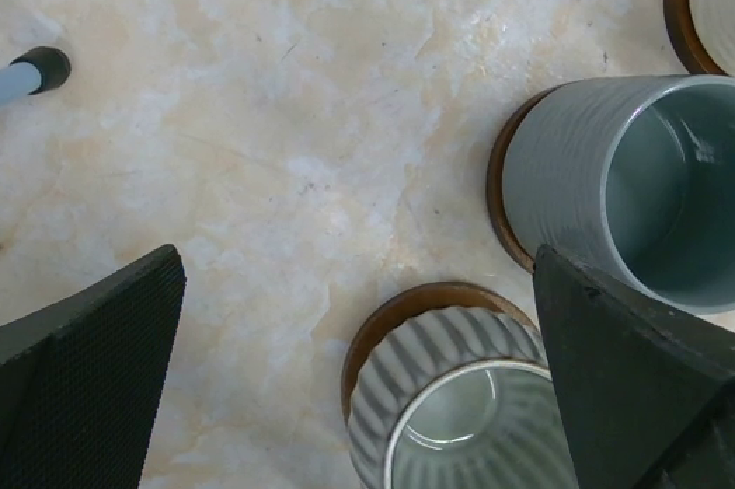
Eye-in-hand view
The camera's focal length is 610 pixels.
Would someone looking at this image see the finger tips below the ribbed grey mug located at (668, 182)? yes
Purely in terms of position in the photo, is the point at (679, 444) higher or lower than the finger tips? lower
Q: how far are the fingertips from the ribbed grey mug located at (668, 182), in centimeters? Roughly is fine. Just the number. 22
